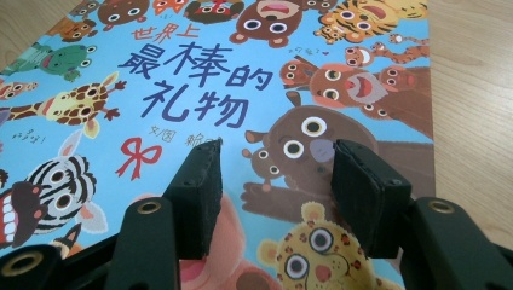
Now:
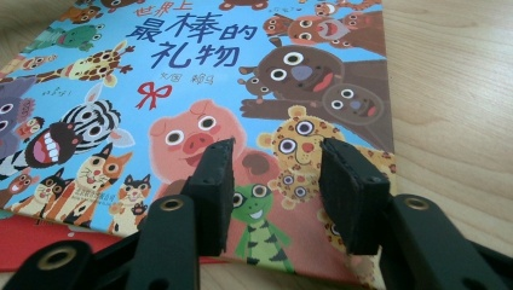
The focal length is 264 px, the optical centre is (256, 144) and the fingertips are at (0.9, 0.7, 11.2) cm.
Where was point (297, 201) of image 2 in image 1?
out of view
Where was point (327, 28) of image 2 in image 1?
[359, 85]
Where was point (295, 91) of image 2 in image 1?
[313, 178]
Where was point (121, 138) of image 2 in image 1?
[93, 218]
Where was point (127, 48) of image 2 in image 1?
[117, 84]
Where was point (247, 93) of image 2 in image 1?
[252, 173]
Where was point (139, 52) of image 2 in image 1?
[130, 91]
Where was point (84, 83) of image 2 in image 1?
[61, 128]
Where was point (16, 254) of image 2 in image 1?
out of view
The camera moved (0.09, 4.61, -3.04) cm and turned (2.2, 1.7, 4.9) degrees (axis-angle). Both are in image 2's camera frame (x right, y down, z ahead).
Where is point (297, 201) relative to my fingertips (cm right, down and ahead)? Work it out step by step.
In image 1: out of view, so can't triangulate
Depth ≈ 10.9 cm
Right of the camera = (x - centre x) × depth / focal length = (297 - 256) × 10.9 / 264 = 1.7 cm
Down from the camera = (y - centre y) × depth / focal length = (201 - 144) × 10.9 / 264 = 2.4 cm
From the fingertips = (right, down, depth) - fingertips = (1.7, 2.4, 10.9) - (0.9, 0.7, 11.2) = (0.8, 1.7, -0.3) cm
If I closed now, would that point be between the fingertips? maybe
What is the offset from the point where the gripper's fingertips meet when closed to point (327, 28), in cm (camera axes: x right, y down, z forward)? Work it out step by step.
In image 1: (359, 85)
Lens distortion: small
Corrected for the turn = (359, 85) rotated by (-2.2, -1.7, -4.9) degrees = (344, 88)
Parallax in y = 88 - 28 = 60 px
Pixels from centre = 88 - 144 = -56 px
Depth = (focal length × move down - pixels from centre × move ahead) / parallax = (264 × 4.61 - (-56) × (-3.04)) / 60 = (1217.04 - 170.24) / 60 = 1046.8 / 60 = 17.4 cm
Right of the camera = (x - centre x) × depth / focal length = (327 - 256) × 17.4 / 264 = 4.7 cm
Down from the camera = (y - centre y) × depth / focal length = (28 - 144) × 17.4 / 264 = -7.6 cm
From the fingertips = (right, down, depth) - fingertips = (4.7, -7.6, 17.4) - (0.9, 0.7, 11.2) = (3.8, -8.3, 6.2) cm
If I closed now, would that point be between the fingertips? no
